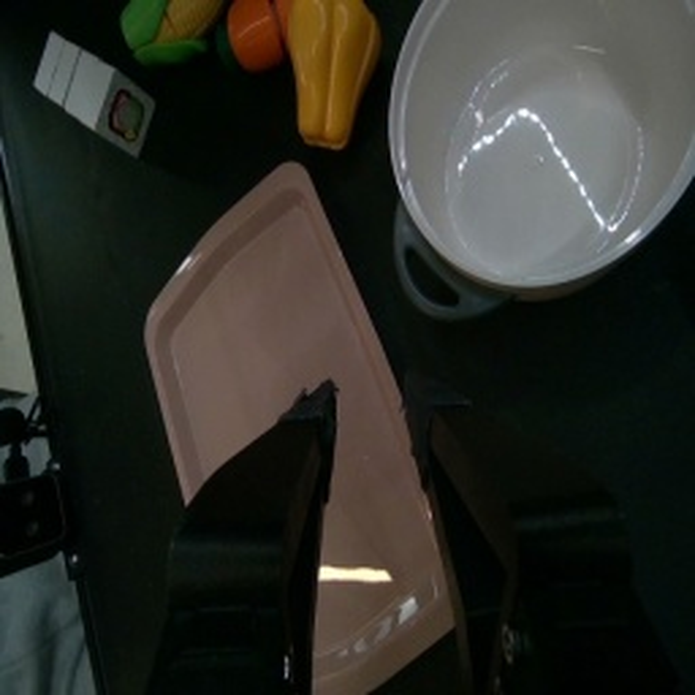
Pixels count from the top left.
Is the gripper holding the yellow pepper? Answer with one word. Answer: No
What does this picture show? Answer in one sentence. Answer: It shows a black gripper above a pinkish tray on a dark surface, with a pale pot and some toy-like vegetables nearby.
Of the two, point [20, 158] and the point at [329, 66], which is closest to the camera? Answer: the point at [329, 66]
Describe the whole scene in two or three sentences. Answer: A black gripper reaches over a pinkish tray lying on a dark surface. To the upper right is a round pot with a pale, shiny inside and a grey handle. Along the top left are toy-like vegetables, including a yellow pepper and a corn cob, next to a small white box-shaped item with a picture on it.
